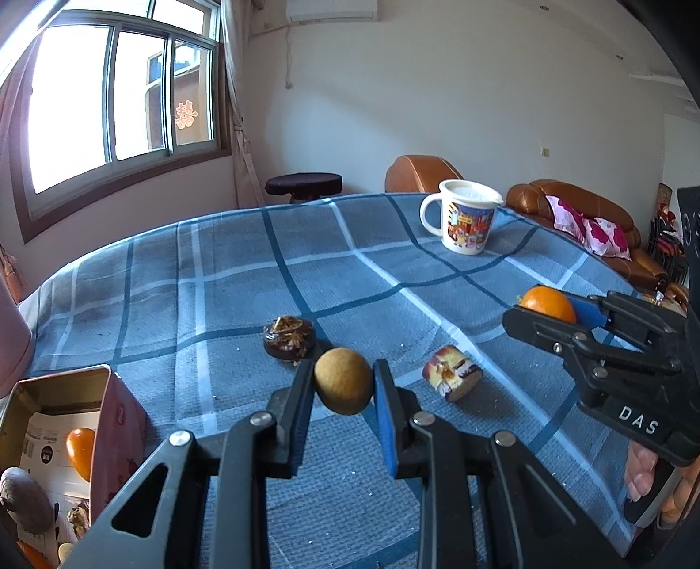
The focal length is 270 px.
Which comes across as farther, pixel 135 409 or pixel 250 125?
pixel 250 125

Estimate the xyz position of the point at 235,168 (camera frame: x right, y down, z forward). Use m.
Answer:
(-0.979, -1.014, 2.036)

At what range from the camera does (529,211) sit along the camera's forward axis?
6.387ft

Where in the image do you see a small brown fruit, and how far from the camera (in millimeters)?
(343, 380), 102 millimeters

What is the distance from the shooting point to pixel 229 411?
156mm

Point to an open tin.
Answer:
(63, 421)

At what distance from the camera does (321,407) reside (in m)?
0.17

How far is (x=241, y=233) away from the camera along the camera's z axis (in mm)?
338

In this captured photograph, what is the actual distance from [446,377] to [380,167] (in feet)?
7.86

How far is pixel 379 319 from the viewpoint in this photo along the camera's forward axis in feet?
0.82

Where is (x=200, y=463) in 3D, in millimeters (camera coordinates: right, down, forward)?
(-44, 53, 58)

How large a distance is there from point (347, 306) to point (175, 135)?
182.6 centimetres

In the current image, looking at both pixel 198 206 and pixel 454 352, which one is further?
pixel 198 206

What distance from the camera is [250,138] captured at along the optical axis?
215.2 cm

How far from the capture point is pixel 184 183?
1423mm

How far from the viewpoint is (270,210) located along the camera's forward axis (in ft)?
1.22

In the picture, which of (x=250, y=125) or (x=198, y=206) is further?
(x=250, y=125)

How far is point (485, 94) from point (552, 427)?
8.896 feet

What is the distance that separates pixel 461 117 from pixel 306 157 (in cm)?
146.9
